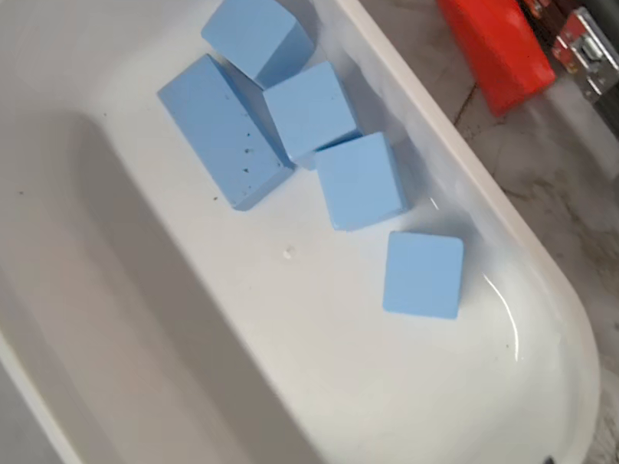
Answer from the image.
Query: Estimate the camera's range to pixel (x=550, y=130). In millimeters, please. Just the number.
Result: 215
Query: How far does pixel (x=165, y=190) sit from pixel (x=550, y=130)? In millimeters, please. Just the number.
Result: 180
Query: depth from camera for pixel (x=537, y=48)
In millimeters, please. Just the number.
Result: 203
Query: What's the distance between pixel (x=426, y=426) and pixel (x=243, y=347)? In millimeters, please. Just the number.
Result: 88
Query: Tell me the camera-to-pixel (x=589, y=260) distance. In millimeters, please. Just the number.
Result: 209
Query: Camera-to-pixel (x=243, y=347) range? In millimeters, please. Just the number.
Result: 245
